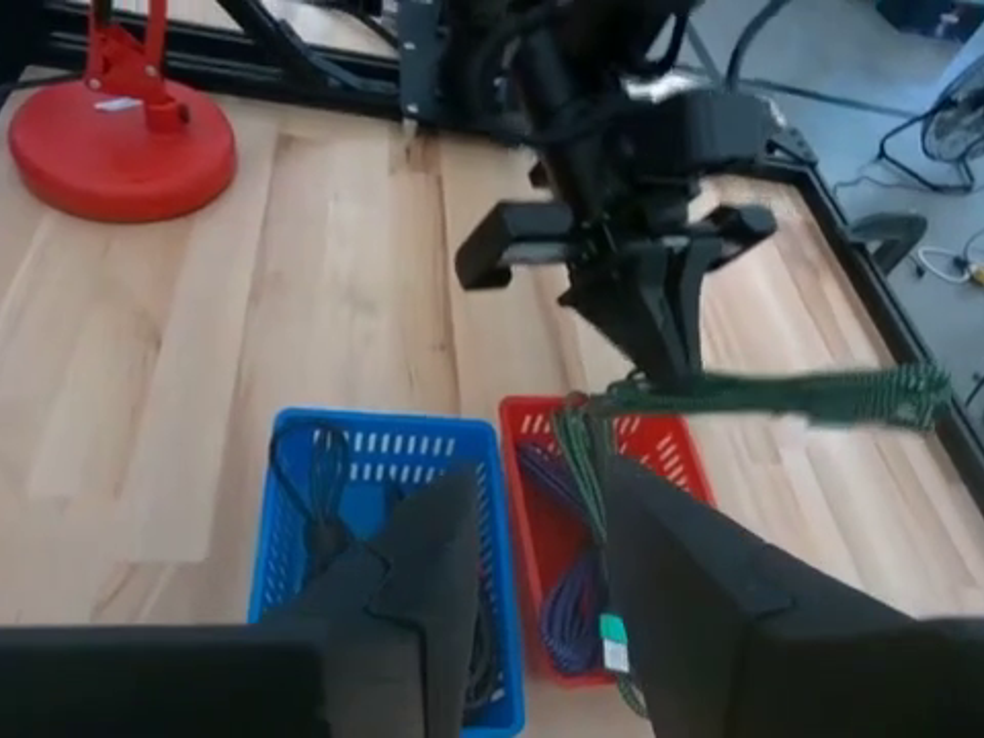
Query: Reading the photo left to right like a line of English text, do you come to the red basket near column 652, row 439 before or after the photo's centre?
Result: after
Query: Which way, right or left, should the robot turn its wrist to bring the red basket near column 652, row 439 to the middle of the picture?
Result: right
